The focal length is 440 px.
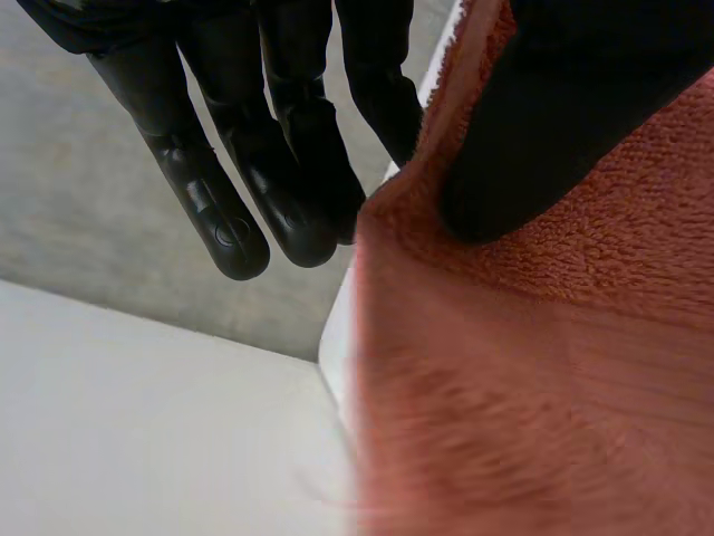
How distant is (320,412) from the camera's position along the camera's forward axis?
0.534 m

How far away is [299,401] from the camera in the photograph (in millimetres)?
544

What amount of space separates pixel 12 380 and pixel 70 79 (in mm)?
367

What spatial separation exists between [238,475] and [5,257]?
1.466ft

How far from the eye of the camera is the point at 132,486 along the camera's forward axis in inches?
12.45

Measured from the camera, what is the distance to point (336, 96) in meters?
0.625

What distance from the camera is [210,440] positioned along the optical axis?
40.1cm

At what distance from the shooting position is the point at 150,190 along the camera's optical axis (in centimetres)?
58.9

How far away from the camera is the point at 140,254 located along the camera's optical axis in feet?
1.987

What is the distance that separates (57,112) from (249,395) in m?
0.422

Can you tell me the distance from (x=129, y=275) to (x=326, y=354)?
0.307m

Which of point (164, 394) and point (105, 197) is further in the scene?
point (105, 197)

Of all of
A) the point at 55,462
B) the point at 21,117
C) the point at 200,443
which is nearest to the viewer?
the point at 55,462

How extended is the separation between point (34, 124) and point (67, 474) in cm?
44.1

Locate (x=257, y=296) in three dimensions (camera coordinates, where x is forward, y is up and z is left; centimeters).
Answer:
(66.6, -3.8, 15.4)

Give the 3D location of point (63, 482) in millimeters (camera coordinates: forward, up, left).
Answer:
(299, -145, 203)

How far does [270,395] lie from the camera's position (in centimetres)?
52.9

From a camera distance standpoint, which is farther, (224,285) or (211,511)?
(224,285)

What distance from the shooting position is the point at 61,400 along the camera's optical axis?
0.381 m

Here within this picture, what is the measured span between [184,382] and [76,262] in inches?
9.92

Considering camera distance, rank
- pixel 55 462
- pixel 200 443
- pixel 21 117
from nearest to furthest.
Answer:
1. pixel 55 462
2. pixel 200 443
3. pixel 21 117

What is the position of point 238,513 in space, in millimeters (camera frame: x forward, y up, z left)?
(329, -183, 91)

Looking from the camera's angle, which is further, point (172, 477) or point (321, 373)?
point (321, 373)
